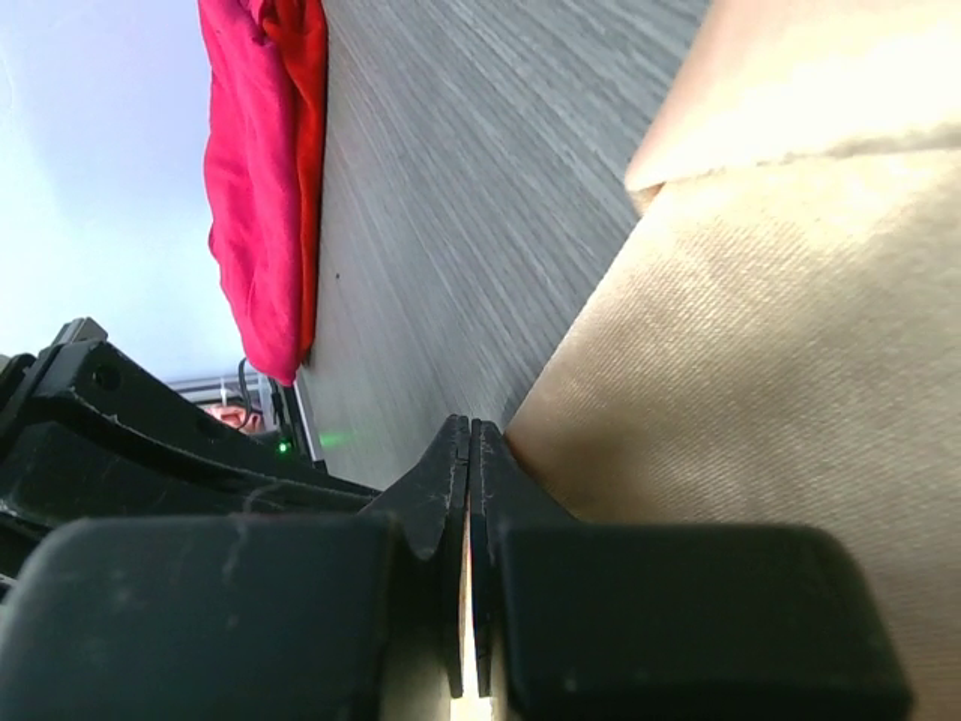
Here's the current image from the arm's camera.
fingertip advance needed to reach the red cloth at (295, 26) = 22 centimeters
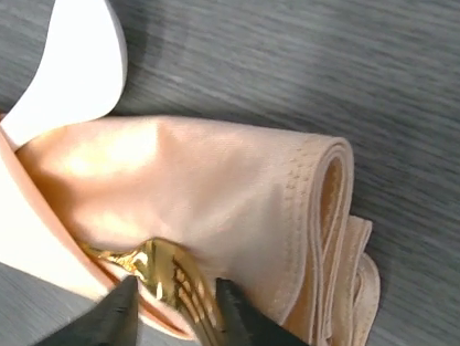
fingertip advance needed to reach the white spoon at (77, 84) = 6 centimeters
